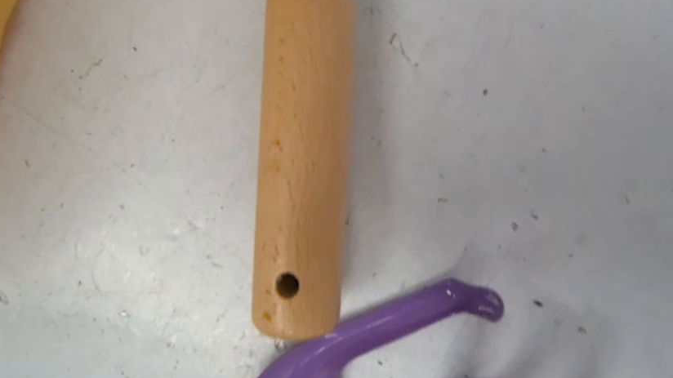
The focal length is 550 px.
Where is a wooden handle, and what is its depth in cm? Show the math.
Pixel: (310, 15)
Opposite edges: (260, 161), (348, 165)
Size in pixels = √((348 − 260)² + (165 − 161)²) = 88 px
Physical size ≈ 2.1 cm
Distance from the camera = focal length × physical size / size in pixels = 550 × 2.1 / 88 = 13.1 cm
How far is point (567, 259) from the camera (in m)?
0.147
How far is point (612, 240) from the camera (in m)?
0.146
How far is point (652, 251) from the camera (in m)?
0.145
